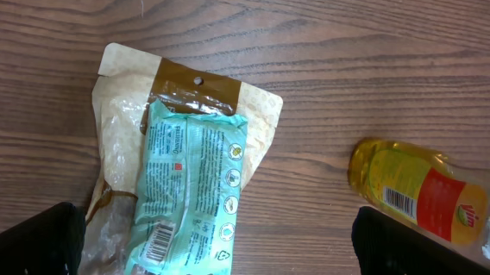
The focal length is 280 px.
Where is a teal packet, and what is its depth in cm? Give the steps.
Pixel: (193, 153)
Opposite edges: (138, 187), (238, 198)
Apparent size = √((238 − 138)² + (198 − 187)²) = 101 px
True size ≈ 7.3 cm
Depth = focal length × true size / apparent size = 280 × 7.3 / 101 = 20.2 cm
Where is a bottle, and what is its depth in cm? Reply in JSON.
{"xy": [405, 177], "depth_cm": 22.2}
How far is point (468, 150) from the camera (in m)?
0.294
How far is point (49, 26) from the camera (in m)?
0.211
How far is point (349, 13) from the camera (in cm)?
25.0
